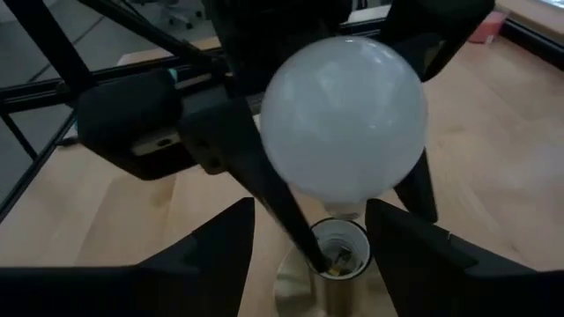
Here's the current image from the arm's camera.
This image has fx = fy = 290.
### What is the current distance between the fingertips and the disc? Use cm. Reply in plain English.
Roughly 14 centimeters.

